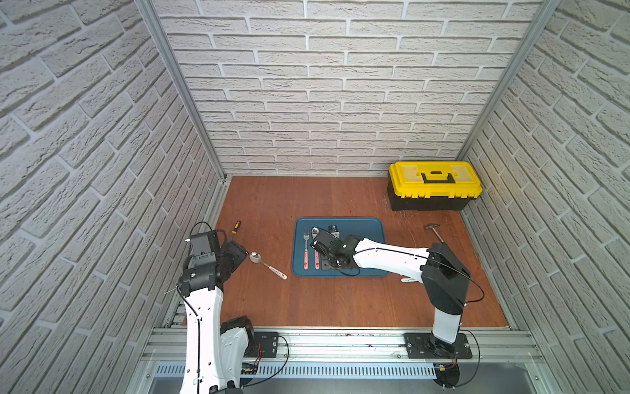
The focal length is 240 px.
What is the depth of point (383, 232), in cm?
100.9
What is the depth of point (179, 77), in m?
0.86
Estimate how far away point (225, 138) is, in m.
1.09
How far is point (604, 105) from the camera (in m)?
0.56
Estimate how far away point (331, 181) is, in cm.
121.8
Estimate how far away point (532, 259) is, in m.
0.77
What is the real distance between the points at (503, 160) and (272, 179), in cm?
99.7
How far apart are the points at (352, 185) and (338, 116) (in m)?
0.35
